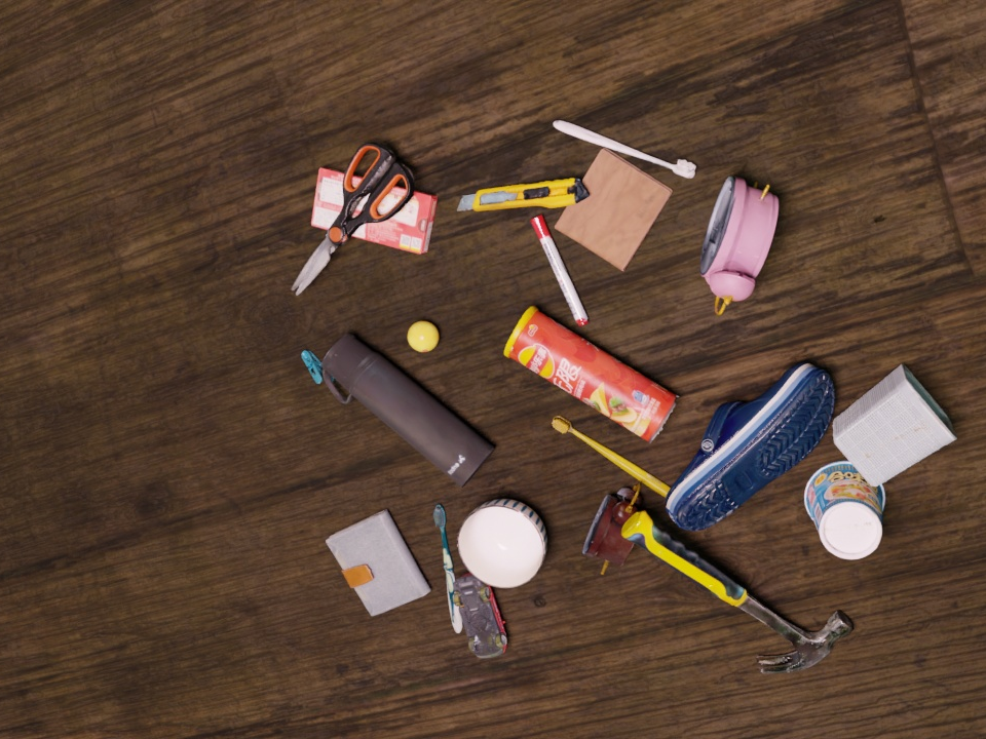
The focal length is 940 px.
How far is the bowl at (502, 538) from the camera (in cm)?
124.0
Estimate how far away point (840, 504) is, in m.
1.071
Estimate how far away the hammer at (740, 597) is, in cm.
117.6
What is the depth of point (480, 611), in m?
1.264
